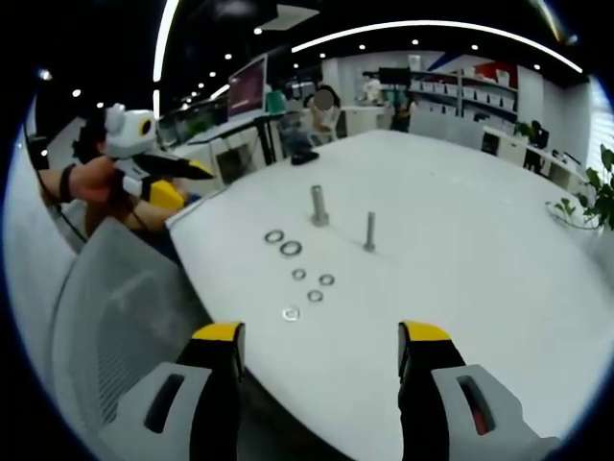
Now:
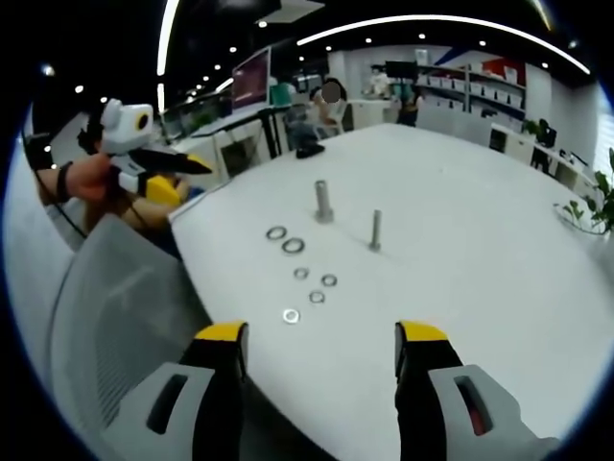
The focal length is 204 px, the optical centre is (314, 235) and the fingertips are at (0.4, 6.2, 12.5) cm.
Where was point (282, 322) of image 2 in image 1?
[282, 320]
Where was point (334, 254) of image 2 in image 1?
[331, 256]
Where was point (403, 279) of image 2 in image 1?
[398, 278]
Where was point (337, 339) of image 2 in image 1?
[335, 335]
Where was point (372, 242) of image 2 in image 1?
[367, 243]
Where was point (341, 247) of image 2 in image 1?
[337, 248]
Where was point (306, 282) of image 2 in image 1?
[304, 282]
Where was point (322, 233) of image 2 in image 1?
[319, 236]
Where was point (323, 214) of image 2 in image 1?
[319, 218]
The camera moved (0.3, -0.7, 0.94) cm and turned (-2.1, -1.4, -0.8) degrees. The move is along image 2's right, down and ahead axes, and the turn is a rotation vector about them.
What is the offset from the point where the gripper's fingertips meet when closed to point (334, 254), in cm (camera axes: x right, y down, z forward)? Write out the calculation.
Match in image 1: (331, 256)
Lens distortion: small
With the camera's turn undone = (331, 256) rotated by (2.1, 1.4, 0.8) degrees = (336, 249)
Parallax in y = 249 − 254 = -5 px, too small to triangulate
Estimated depth ≈ 27.6 cm
Right of the camera ≈ 2.8 cm
Down from the camera ≈ 2.7 cm
Offset = (right, down, depth) − fingertips = (2.8, 2.7, 27.6) − (0.4, 6.2, 12.5) = (2.4, -3.5, 15.1) cm
Would the fingertips close on that exact spot? no
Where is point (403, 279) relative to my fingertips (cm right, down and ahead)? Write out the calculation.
Match in image 1: (398, 278)
Lens distortion: small
With the camera's turn undone = (398, 278) rotated by (2.1, 1.4, 0.8) degrees = (403, 272)
Parallax in y = 272 − 279 = -7 px, too small to triangulate
Estimated depth ≈ 22.7 cm
Right of the camera ≈ 10.8 cm
Down from the camera ≈ 5.5 cm
Offset = (right, down, depth) − fingertips = (10.8, 5.5, 22.7) − (0.4, 6.2, 12.5) = (10.4, -0.7, 10.2) cm
Would the fingertips close on that exact spot? no
